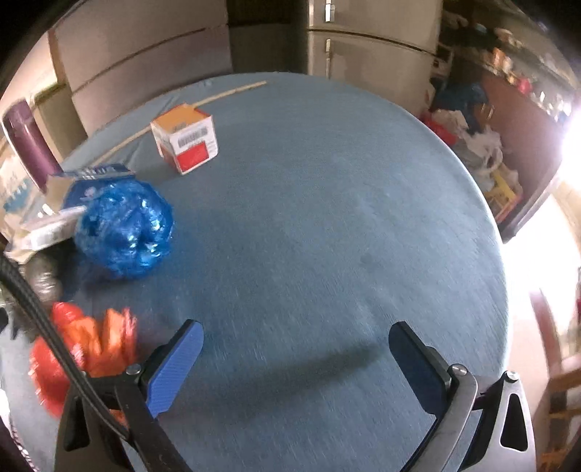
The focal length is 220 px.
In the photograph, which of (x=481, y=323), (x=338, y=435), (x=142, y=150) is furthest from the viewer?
(x=142, y=150)

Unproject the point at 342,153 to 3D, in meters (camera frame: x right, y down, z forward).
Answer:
(0.048, -0.104, 0.204)

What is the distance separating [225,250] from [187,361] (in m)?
0.079

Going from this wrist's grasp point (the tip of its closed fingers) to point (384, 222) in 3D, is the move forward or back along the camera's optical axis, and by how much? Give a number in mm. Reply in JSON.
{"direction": "forward", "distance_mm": 29}

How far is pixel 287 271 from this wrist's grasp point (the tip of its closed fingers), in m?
0.029

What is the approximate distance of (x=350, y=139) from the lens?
220mm

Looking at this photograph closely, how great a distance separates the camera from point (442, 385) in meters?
0.057

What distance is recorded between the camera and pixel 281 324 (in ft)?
0.396

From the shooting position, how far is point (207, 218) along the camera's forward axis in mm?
161

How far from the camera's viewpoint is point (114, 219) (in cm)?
9.2

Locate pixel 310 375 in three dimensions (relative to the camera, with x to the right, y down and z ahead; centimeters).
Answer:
(0.8, 6.3, 10.6)

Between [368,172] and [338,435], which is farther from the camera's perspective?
[368,172]

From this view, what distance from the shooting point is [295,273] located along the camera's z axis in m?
0.137

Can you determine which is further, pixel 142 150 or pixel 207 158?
pixel 142 150

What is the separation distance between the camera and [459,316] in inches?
4.64

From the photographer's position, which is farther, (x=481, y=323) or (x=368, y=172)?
(x=368, y=172)

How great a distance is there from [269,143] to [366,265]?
16.3 centimetres

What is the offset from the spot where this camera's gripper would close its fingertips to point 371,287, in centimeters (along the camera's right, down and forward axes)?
(4.6, -1.7, 0.2)

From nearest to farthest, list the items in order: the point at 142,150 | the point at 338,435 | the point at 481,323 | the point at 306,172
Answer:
1. the point at 338,435
2. the point at 481,323
3. the point at 306,172
4. the point at 142,150

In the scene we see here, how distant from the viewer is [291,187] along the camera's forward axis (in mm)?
176

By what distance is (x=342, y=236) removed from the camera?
0.496 feet

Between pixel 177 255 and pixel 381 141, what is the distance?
24.1 cm

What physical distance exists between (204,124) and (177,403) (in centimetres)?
22.0

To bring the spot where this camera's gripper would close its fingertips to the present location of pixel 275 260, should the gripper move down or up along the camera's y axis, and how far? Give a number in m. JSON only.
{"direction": "up", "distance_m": 0.034}

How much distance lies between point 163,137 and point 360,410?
263mm

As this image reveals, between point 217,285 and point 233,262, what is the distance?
18 mm

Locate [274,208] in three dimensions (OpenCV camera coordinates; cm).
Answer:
(-1.5, -3.6, 16.5)
